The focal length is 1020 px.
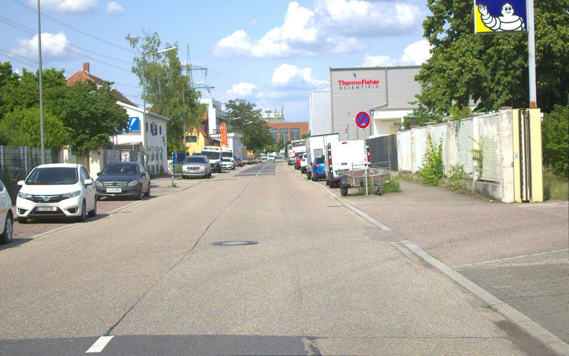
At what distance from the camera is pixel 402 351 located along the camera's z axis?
7.97 m

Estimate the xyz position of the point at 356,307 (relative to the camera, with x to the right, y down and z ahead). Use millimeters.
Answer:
(745, 1335, 10281)

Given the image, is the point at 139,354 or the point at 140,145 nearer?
the point at 139,354

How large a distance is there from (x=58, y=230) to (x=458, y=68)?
33282 millimetres

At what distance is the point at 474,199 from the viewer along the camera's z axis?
28.6 metres

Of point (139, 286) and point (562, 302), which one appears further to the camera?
point (139, 286)

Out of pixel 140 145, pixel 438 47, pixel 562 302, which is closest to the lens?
pixel 562 302

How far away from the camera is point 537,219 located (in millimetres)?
20926

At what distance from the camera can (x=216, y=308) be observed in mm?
10239

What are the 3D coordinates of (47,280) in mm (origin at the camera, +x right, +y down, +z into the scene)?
(-3031, 1359, 13071)

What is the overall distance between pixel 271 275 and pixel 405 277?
1.70 m

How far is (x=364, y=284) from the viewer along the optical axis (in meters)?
12.0

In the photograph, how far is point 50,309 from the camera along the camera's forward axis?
34.4 ft

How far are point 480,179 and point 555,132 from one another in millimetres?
2681

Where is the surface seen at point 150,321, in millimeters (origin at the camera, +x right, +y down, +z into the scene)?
(-1230, 1361, 9462)

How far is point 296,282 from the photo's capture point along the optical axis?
40.0ft

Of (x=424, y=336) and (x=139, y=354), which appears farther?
(x=424, y=336)

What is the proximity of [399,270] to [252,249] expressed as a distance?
3785 millimetres

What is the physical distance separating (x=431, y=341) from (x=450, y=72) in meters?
48.3

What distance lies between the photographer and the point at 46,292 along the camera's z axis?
11877 mm

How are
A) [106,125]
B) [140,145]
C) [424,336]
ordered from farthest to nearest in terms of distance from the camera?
[140,145] > [106,125] > [424,336]

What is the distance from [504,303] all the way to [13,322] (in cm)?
488

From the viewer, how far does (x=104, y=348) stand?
8.17 metres
